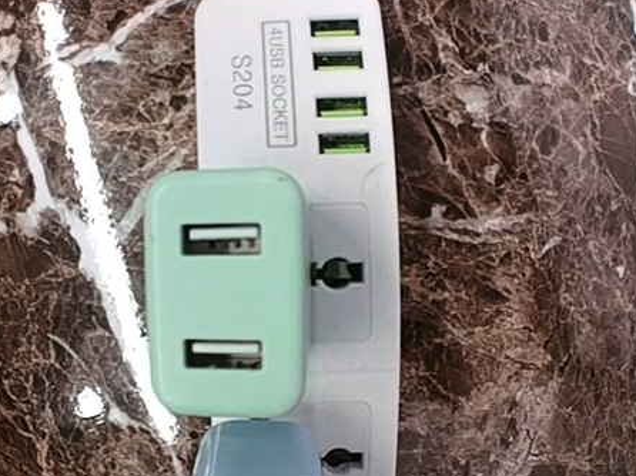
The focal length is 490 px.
Give a pixel on a mint-green USB charger, and its distance along the optical axis in meters. -> (226, 292), 0.073 meters
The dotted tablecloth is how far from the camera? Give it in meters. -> The camera can't see the dotted tablecloth from here.
Give a pixel on a white power strip, and its distance along the optical axis in meters. -> (278, 66), 0.118 meters
